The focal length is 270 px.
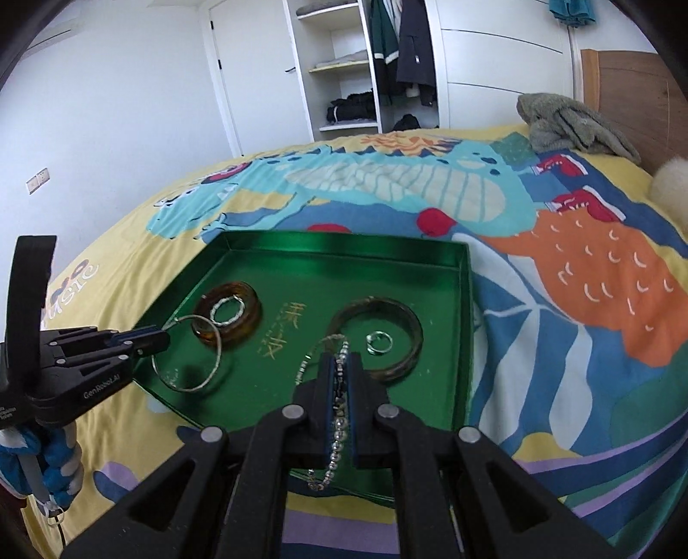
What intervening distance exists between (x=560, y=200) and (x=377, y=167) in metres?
0.351

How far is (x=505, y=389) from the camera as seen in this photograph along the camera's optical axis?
0.140 meters

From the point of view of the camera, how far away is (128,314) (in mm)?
278

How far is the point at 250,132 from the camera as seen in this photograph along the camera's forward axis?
77.47 inches

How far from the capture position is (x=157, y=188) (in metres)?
1.534

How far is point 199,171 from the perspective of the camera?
3.171 ft

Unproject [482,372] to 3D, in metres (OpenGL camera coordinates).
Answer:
(0.103, -0.060, -0.165)

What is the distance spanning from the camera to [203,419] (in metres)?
0.168

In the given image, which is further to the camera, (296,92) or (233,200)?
(296,92)

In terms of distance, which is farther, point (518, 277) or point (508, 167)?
point (508, 167)

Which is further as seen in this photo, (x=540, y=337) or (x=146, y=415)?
(x=146, y=415)

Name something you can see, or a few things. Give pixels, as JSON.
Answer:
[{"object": "small ring", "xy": [379, 343]}, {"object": "rhinestone chain", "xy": [338, 435]}]

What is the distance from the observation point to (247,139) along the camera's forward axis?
2031mm

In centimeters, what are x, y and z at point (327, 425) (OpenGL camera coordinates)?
(-0.4, -4.0, -7.1)

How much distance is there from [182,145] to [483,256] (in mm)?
2310

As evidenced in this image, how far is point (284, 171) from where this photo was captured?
0.585m

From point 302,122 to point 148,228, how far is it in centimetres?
173.7

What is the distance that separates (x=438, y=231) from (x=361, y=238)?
3.62 inches
